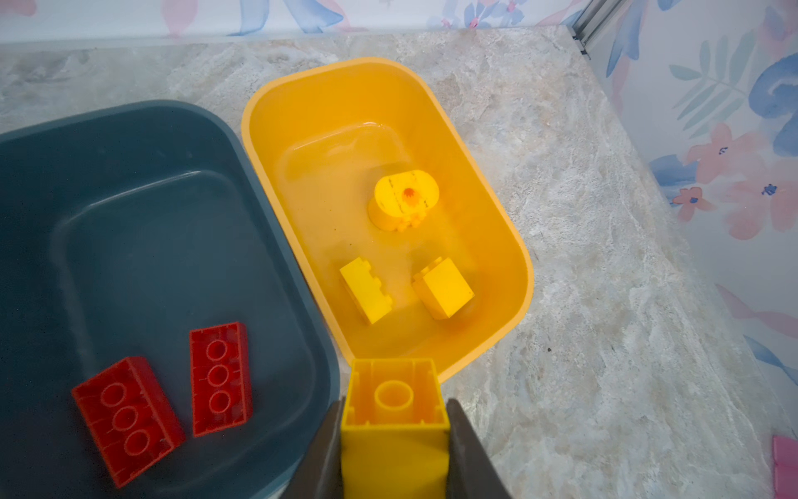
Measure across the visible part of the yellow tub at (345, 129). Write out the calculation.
Actual size: about 24.3 cm
Edges: (320, 67), (466, 365)
Apparent size = sqrt((466 - 320)^2 + (365 - 67)^2) = 332 px
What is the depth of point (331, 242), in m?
0.257
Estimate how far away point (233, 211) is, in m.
0.243
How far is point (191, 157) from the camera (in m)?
0.231
